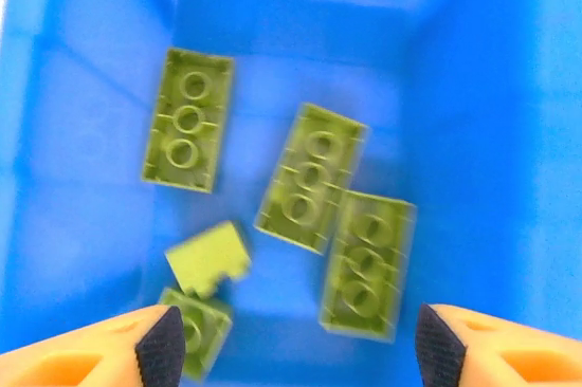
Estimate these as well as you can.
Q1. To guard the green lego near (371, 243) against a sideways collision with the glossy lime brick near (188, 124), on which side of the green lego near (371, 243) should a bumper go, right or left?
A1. Left.

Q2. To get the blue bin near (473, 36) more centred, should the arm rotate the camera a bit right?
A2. Yes.

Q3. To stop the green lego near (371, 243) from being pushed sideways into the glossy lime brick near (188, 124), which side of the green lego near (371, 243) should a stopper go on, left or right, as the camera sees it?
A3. Left.

